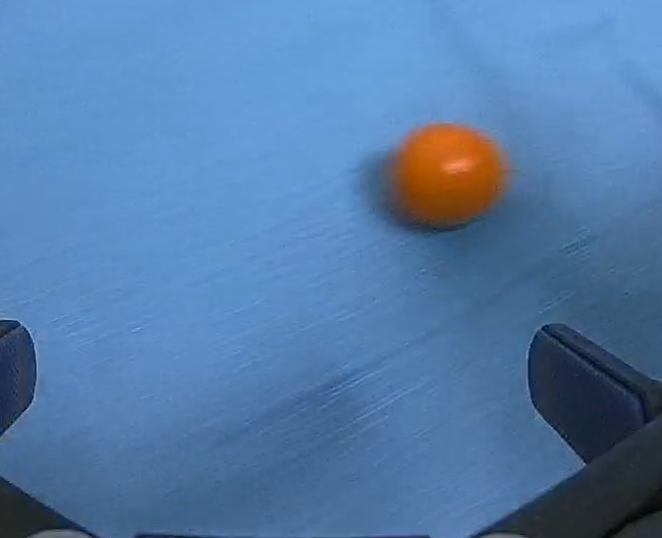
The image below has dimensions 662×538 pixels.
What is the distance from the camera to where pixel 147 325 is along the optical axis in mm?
244

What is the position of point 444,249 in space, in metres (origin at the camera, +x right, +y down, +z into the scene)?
(0.040, -0.006, 0.263)

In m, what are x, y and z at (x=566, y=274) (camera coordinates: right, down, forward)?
(0.084, 0.004, 0.263)

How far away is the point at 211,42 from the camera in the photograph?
29.0 cm

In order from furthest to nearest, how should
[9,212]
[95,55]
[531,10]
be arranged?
[531,10]
[95,55]
[9,212]

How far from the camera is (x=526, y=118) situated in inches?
11.34

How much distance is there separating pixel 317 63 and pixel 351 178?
0.05 m

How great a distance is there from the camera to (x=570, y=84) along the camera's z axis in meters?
0.30

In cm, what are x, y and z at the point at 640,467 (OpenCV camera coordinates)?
(3.5, 2.4, 8.0)

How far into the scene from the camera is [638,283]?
263 millimetres

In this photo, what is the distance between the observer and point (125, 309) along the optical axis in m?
0.25

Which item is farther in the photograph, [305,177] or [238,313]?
[305,177]

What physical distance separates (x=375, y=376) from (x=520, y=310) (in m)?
0.06

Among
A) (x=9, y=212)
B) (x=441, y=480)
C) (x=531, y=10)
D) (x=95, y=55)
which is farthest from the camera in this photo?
(x=531, y=10)

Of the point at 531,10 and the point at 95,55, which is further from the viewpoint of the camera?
the point at 531,10

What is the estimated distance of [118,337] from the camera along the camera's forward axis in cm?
24.2

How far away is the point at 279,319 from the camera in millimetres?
250

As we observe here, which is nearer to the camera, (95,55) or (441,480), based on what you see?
(441,480)

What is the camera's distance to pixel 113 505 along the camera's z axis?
221 millimetres

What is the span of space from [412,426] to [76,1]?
21.6cm

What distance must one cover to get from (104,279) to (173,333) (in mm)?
31

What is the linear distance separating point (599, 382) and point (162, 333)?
15.9 centimetres
